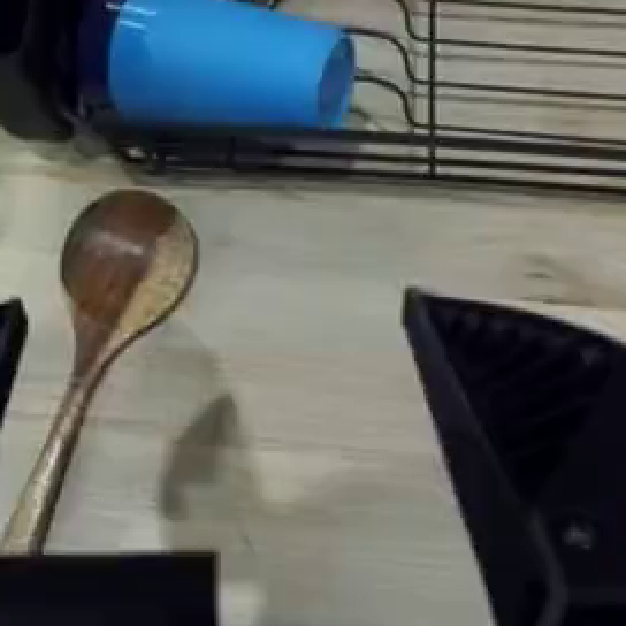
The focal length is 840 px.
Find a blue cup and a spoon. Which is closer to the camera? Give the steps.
Blue cup: at (196, 58), depth ≈ 38.7 cm
Spoon: at (130, 258), depth ≈ 44.5 cm
Depths: 38.7 < 44.5
Answer: blue cup
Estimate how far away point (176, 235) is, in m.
0.450
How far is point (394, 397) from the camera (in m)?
0.431
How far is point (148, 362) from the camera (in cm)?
44.5
